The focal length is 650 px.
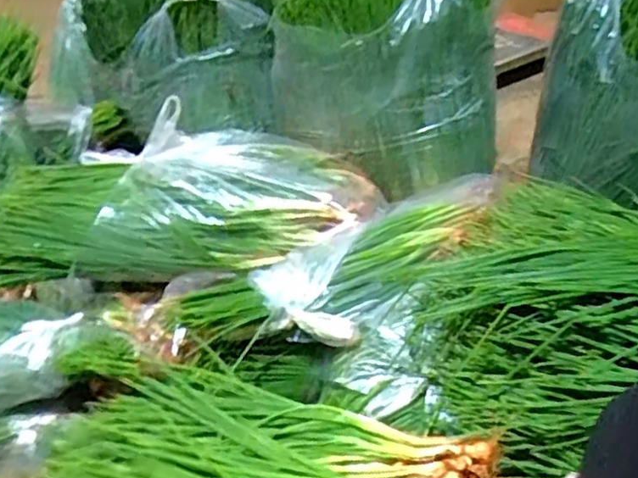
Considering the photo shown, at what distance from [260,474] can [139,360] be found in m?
0.26

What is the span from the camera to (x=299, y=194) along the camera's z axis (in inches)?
40.63

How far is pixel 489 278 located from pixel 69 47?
131.3 cm

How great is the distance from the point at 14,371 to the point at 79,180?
0.29 m

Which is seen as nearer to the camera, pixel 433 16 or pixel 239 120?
pixel 433 16

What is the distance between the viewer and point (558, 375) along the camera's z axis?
76.0cm

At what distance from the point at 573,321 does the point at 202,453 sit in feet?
1.50

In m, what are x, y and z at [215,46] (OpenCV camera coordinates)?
(-0.201, -0.384, 1.330)

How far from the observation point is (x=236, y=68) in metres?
1.35

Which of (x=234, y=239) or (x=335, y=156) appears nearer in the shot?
(x=234, y=239)

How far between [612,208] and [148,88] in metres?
0.94

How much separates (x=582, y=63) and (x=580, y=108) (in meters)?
0.07

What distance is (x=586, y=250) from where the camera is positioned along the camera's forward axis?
0.80m

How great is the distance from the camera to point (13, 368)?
92.4 centimetres

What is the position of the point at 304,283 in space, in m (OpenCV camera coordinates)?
(-0.018, 0.063, 0.909)

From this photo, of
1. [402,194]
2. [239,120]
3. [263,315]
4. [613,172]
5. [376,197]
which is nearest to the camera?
[263,315]

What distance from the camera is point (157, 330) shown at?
1057 mm

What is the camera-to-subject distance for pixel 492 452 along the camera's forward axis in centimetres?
70.7

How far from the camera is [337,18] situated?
3.576ft

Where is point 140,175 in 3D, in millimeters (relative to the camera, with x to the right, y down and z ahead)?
(-275, -99, 1047)

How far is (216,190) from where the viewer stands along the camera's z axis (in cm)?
101.1

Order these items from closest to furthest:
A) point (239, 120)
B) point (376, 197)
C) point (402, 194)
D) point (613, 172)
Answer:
point (613, 172) → point (376, 197) → point (402, 194) → point (239, 120)
